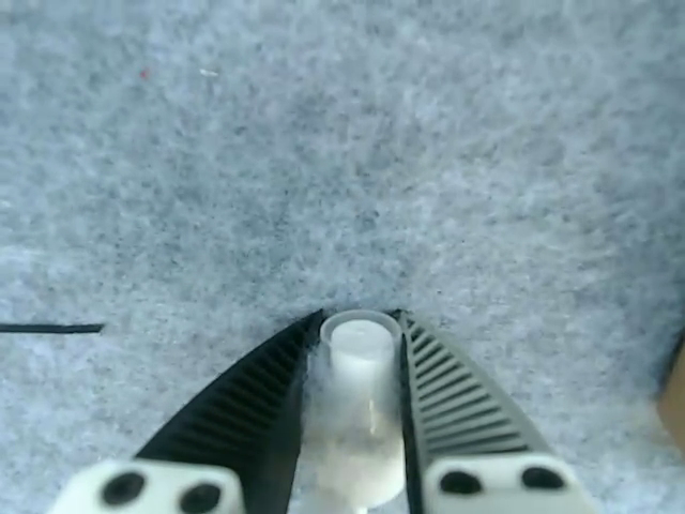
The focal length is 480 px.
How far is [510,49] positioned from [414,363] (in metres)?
0.06

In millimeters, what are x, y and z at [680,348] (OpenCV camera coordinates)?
(81, 22, 116)

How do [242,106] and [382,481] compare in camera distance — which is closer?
[242,106]

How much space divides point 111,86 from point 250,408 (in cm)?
6.6

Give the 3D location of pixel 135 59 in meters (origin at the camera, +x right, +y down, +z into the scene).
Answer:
(-0.036, -0.035, 0.085)

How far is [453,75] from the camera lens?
8.4 cm

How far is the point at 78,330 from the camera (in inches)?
4.83

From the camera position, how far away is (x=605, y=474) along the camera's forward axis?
146 millimetres

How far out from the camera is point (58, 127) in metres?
0.09

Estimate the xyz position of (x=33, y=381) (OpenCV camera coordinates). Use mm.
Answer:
(-86, 35, 135)

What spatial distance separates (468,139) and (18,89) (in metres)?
0.08

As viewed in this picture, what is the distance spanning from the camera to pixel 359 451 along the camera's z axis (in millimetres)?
110

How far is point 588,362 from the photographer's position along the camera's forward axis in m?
0.12

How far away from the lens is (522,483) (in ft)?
0.24

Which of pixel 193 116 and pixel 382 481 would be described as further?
pixel 382 481

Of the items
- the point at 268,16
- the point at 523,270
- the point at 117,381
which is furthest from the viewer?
the point at 117,381

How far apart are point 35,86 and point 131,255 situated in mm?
38

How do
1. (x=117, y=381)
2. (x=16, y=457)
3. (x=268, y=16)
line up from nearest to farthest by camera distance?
1. (x=268, y=16)
2. (x=117, y=381)
3. (x=16, y=457)

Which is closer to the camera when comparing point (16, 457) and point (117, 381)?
point (117, 381)

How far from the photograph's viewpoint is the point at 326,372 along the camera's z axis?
11.0 centimetres

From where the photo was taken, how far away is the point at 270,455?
87mm

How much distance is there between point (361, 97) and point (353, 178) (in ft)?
0.05

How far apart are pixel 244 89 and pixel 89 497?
70mm
